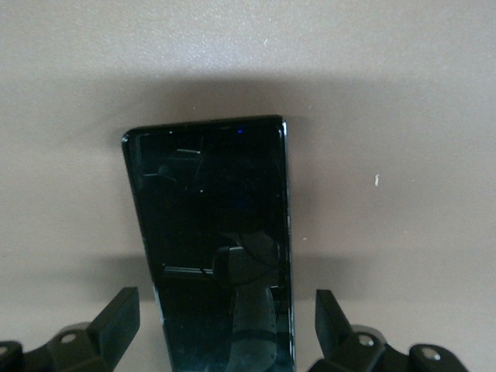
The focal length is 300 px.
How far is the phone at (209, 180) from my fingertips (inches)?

2.9 inches

